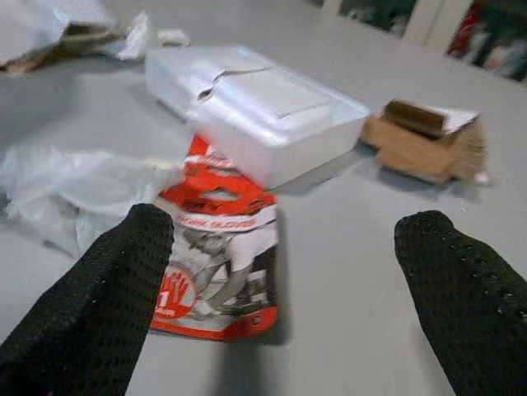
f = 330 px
(1) x, y, z in inches of the packaging relative to the camera (x right, y down, z forward)?
Solution: (-0.7, 1.6, 5.5)
